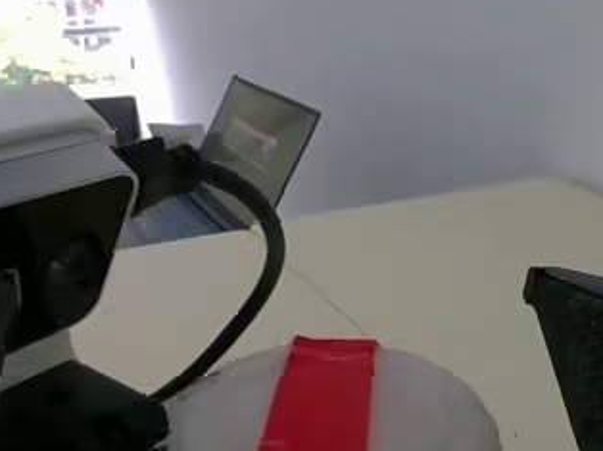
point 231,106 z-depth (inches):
41.9
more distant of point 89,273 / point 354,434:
point 89,273
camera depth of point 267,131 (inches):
39.2
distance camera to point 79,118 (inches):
5.4
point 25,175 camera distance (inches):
4.8
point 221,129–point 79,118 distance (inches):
37.0
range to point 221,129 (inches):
41.9
